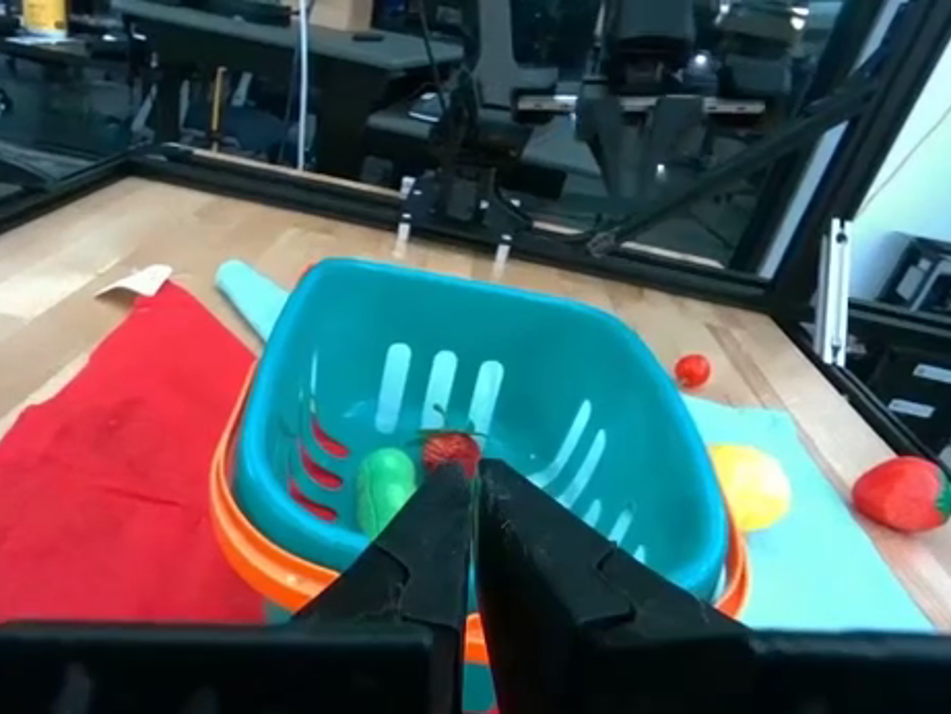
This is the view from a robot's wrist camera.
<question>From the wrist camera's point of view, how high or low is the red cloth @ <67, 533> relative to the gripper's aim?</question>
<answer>4 inches down</answer>
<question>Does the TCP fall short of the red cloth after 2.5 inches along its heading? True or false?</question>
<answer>True</answer>
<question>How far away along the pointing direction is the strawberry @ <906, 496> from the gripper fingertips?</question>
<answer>About 9 inches</answer>
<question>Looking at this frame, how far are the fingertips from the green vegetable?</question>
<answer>About 7 inches</answer>
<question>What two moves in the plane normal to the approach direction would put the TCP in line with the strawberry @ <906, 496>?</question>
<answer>11 inches right, 5 inches down</answer>
